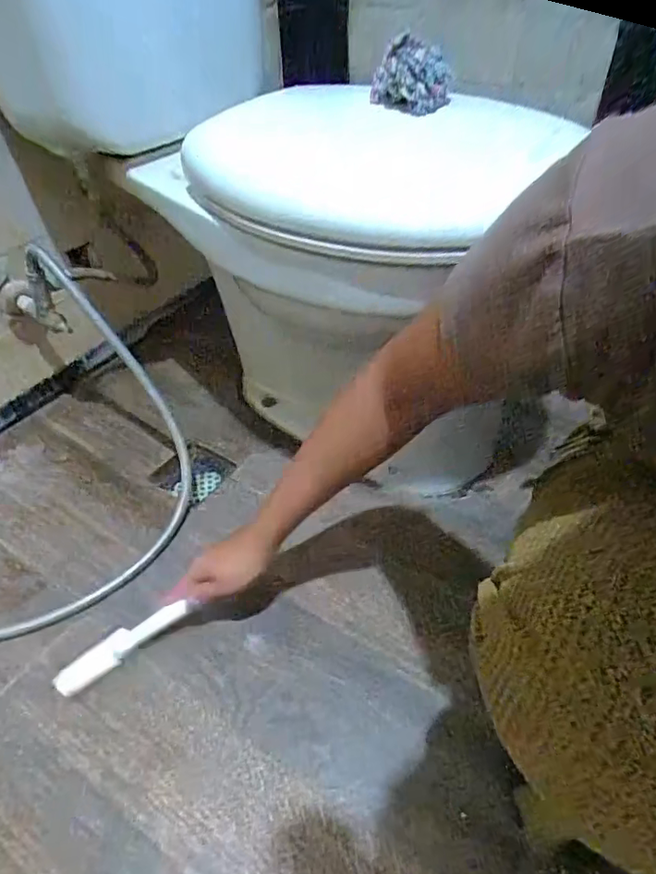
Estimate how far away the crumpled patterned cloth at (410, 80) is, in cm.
55.6
